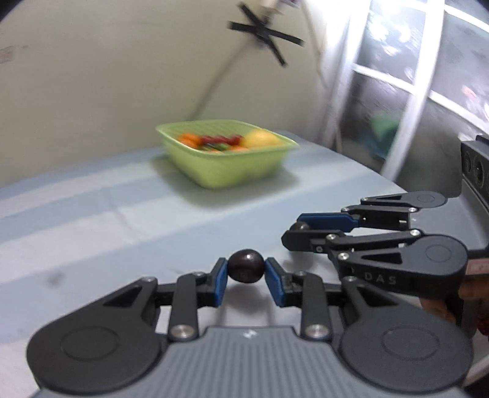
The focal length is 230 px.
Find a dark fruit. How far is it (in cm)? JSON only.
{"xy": [247, 266], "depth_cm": 13.7}
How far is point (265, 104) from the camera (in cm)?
51.5
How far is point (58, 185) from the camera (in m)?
0.23
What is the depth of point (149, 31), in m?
0.26
